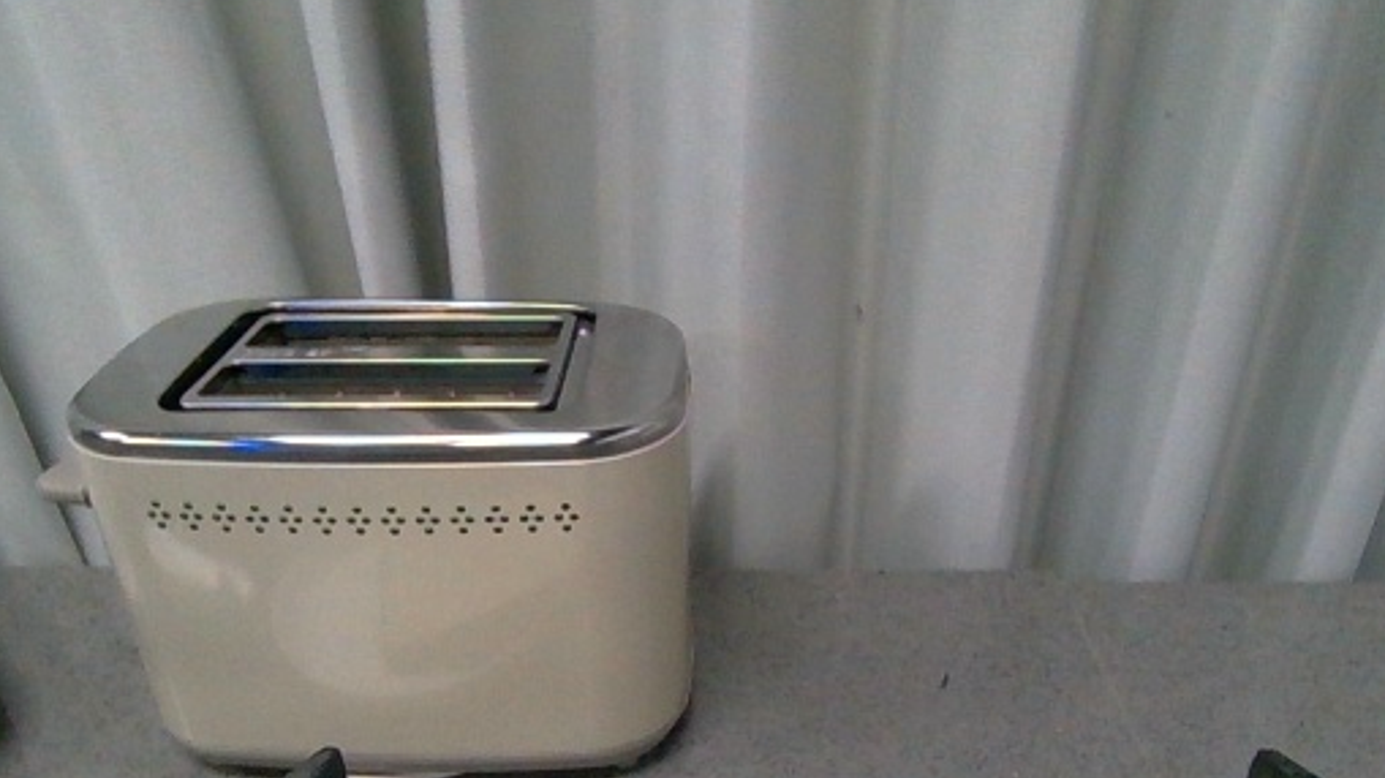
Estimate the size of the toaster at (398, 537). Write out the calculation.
Physical size ≈ 23.5 cm
Opposite edges: (104, 537), (687, 537)
Size in the image = 687 − 104 = 583 px
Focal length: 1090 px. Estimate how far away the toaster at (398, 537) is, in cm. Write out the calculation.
Depth = focal length × physical size / size in the image = 1090 × 23.5 / 583 = 43.9 cm
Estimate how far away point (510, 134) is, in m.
0.558
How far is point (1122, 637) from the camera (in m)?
0.600
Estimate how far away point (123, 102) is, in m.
0.519
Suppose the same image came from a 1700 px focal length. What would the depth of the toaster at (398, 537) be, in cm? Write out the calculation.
Depth = focal length × physical size / size in the image = 1700 × 23.5 / 583 = 68.5 cm
